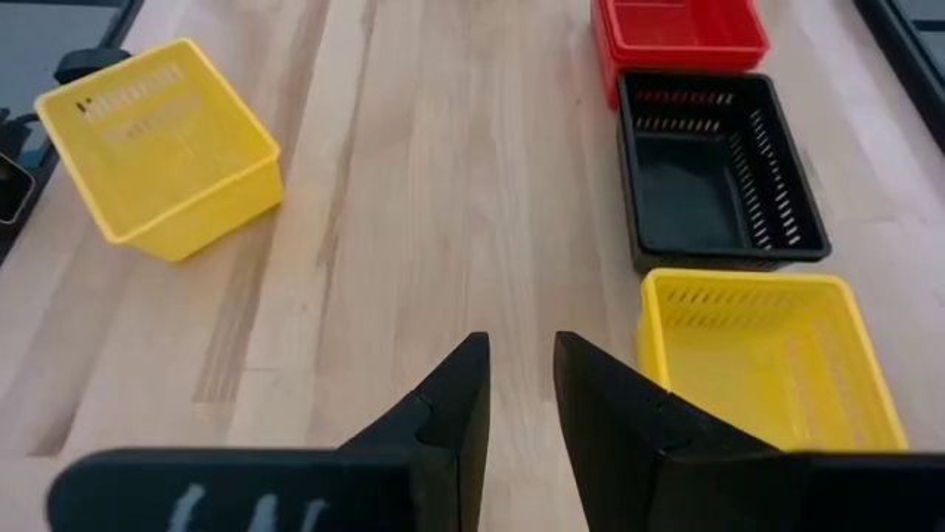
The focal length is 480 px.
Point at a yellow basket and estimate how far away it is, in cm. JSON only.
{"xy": [169, 149], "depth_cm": 37.2}
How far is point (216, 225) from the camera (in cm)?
32.1
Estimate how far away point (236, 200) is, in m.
0.315
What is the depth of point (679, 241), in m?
0.340
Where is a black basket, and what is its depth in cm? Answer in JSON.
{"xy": [724, 215], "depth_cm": 35.1}
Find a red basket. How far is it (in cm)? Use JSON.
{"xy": [654, 34], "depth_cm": 44.1}
